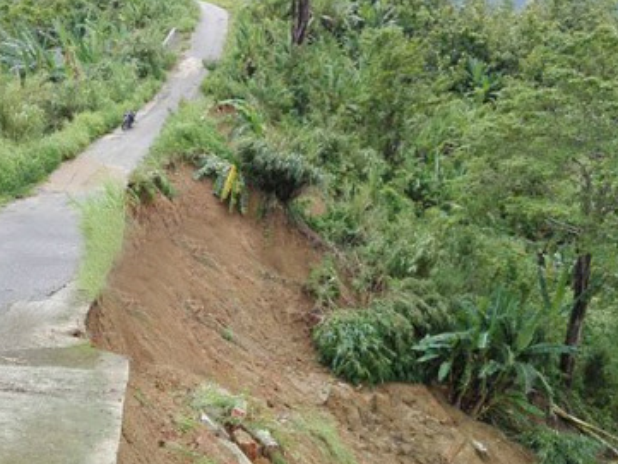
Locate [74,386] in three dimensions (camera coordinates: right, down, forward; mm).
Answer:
(-1475, 973, 5110)

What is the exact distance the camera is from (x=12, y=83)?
49.6 feet

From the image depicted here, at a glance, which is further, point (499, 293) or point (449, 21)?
point (449, 21)

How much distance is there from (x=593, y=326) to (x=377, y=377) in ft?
13.3

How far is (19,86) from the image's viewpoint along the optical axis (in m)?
15.4

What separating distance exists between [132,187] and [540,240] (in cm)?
571

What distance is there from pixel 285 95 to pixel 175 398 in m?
14.7

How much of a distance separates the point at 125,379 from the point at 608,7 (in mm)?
30035

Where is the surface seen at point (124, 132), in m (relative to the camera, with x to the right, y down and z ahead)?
(-3.77, -2.03, 16.61)

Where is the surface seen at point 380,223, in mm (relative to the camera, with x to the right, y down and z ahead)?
(1268, -155, 15052)

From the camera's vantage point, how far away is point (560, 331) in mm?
12467

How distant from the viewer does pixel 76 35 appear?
85.1 feet

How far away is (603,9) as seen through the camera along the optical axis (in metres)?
29.9

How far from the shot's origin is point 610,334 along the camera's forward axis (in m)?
12.7

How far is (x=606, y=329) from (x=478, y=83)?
1504 centimetres

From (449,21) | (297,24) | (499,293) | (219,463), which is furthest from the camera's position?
(449,21)

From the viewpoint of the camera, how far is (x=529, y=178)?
11.1 metres

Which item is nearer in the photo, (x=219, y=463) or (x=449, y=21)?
(x=219, y=463)

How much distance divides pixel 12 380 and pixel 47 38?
20.8 meters

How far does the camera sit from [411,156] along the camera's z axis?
747 inches

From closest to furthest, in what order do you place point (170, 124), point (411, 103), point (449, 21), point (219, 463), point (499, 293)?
1. point (219, 463)
2. point (499, 293)
3. point (170, 124)
4. point (411, 103)
5. point (449, 21)

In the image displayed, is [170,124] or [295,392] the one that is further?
[170,124]

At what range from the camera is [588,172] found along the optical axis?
10611mm
